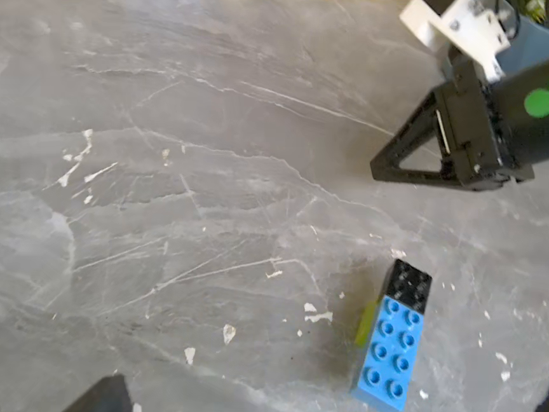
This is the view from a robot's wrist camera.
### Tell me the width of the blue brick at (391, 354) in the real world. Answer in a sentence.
I'd estimate 0.033 m.

